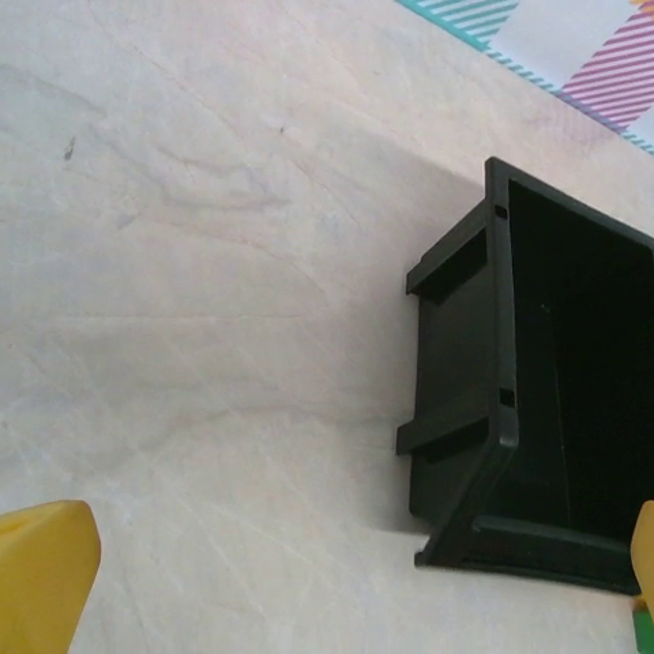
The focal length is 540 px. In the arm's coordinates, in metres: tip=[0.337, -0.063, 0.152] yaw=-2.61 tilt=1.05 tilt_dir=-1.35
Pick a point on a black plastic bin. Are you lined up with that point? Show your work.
Black plastic bin: pixel (557, 421)
Where the gripper would land if lowered straight down: (193, 584)
Gap right in the image ≈ 0.190 m
Gap up in the image ≈ 0.089 m
Image right, in the arm's axes = (cos(yaw), sin(yaw)) = (cos(-2.61), sin(-2.61)) = (-0.862, -0.507)
Image up, in the arm's axes = (-sin(yaw), cos(yaw)) = (0.507, -0.862)
Move = gap right * image right + gap up * image up = 0.190 * (-0.862, -0.507) + 0.089 * (0.507, -0.862) = (-0.119, -0.173) m
Goal = tip + move = (0.337, -0.063) + (-0.119, -0.173) = (0.218, -0.236) m
Length of the move = sqrt((-0.119)^2 + (-0.173)^2) = 0.210 m
Lined up (within 0.02 m)? 0.210 >= 0.02, so no
